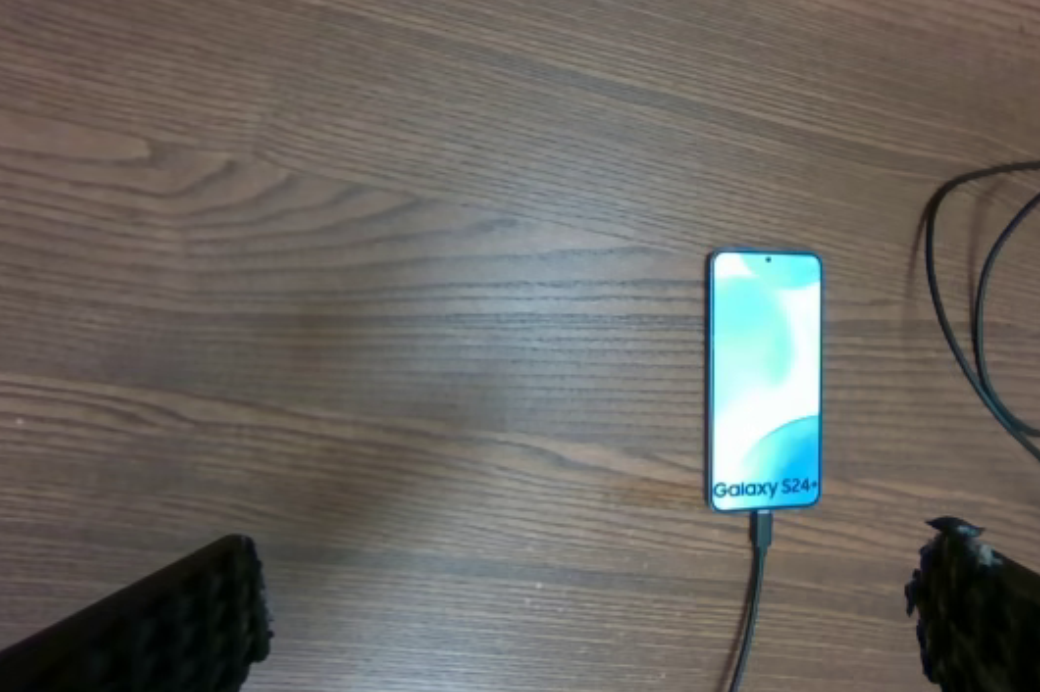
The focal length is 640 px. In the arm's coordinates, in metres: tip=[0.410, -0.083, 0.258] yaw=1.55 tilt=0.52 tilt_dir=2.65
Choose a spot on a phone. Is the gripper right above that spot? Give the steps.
Phone: pixel (764, 285)
Going straight down, the gripper lands at: (446, 408)
Error right in the image ≈ 0.188 m
Error up in the image ≈ 0.074 m
Image right, in the arm's axes = (cos(yaw), sin(yaw)) = (cos(1.55), sin(1.55)) = (0.021, 1.000)
Image up, in the arm's axes = (-sin(yaw), cos(yaw)) = (-1.000, 0.021)
Move = error right · image right + error up · image up = 0.188 · (0.021, 1.000) + 0.074 · (-1.000, 0.021) = (-0.070, 0.190) m
Goal = tip + move = (0.410, -0.083) + (-0.070, 0.190) = (0.340, 0.107) m
Distance to move = √((-0.070)² + 0.190²) = 0.202 m
Lined up (within 0.02 m)? 0.202 ≥ 0.02, so no
